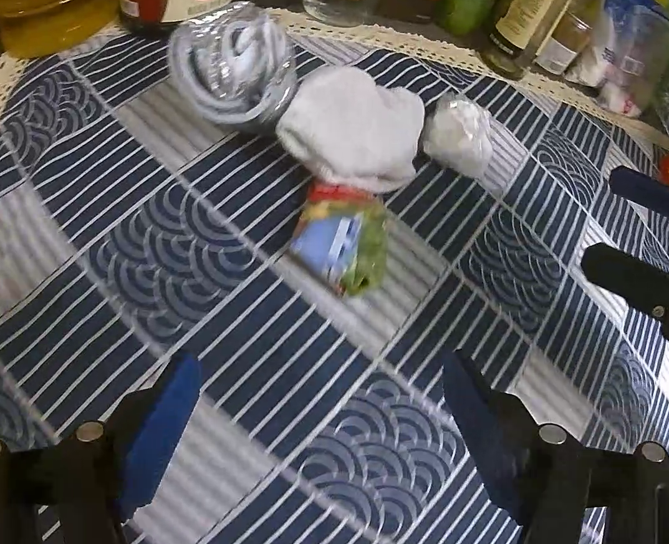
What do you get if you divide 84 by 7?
Dividing 84 by 7 gives 12.
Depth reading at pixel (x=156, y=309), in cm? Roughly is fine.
18 centimetres
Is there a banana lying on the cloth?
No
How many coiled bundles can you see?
One
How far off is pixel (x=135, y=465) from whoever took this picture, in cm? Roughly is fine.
7 centimetres
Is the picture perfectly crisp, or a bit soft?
A bit soft and blurry
